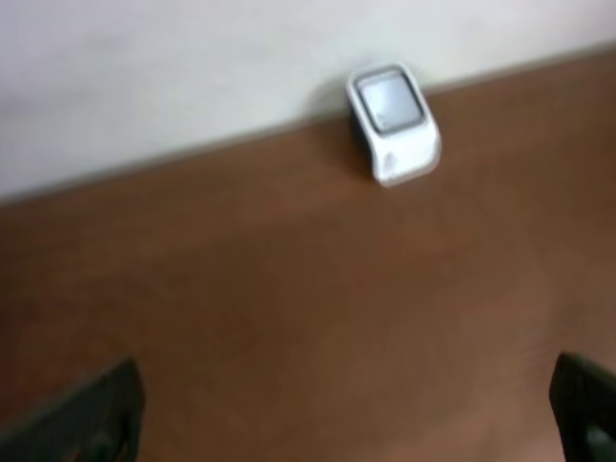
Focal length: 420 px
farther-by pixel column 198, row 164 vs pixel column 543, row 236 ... 8.4 centimeters.
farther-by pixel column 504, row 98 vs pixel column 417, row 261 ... 12.6 centimeters.
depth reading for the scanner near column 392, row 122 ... 50.8 centimeters.
